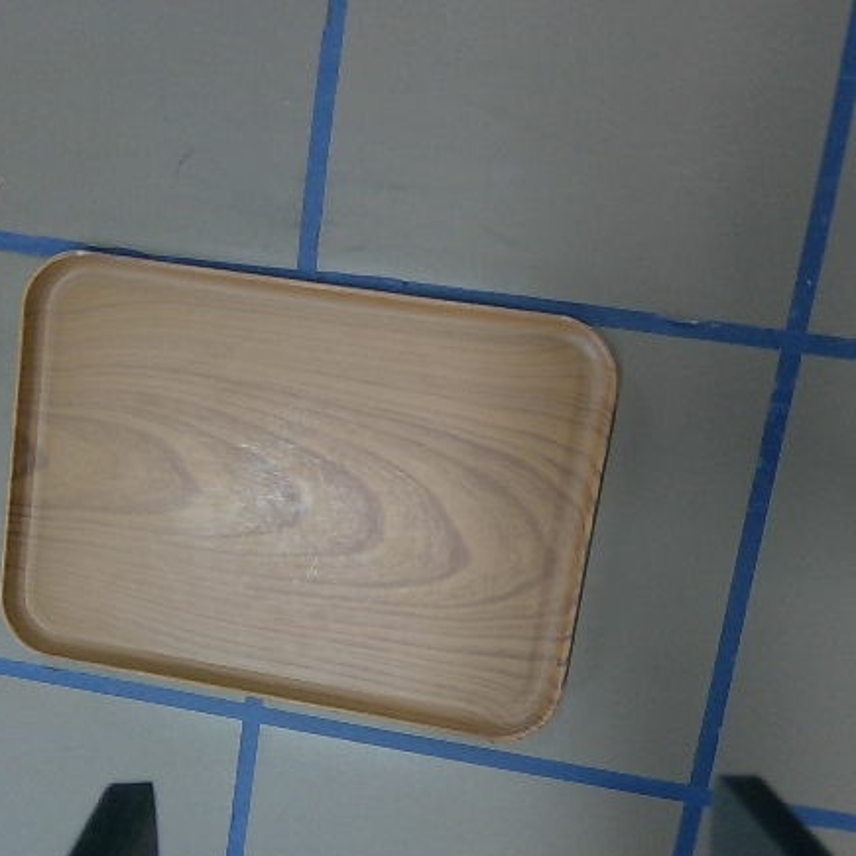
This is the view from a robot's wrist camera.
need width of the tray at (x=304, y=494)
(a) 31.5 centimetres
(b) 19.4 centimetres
a
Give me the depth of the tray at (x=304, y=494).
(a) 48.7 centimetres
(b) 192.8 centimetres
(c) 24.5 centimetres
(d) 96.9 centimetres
a
